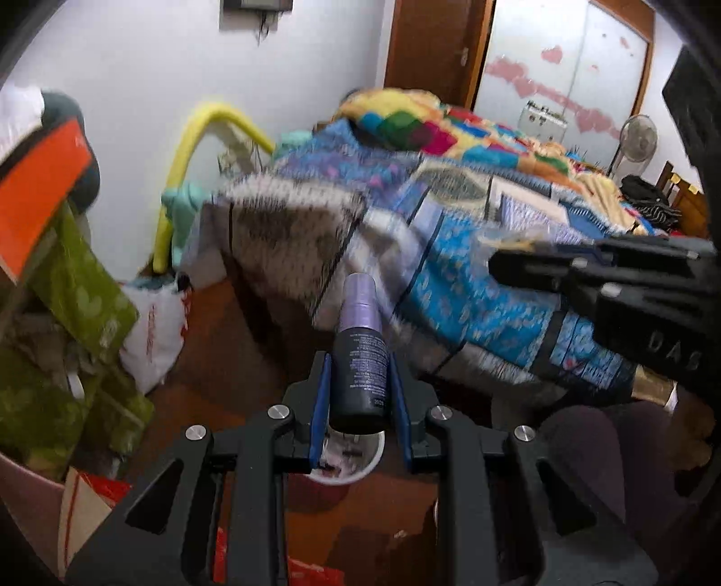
Which of the surface at (386, 177) and the surface at (498, 350) is at the front, depth-wise?
=> the surface at (498, 350)
From the camera, how far is the surface at (433, 201)?
=> 18.9 inches
Please tell me the depth of the surface at (424, 66) as seen from the camera.
=> 83.3 inches
If I'm looking through this camera, how far away is the surface at (438, 349)?
=> 16.2 inches
Figure out whether the surface at (362, 317) or the surface at (309, 266) is nearer the camera.
=> the surface at (362, 317)
Now find how far the surface at (433, 201) is from the surface at (498, 350).
=> 11.2 inches
How far off is the surface at (438, 349) from the surface at (386, 177)?
=> 12.0 inches
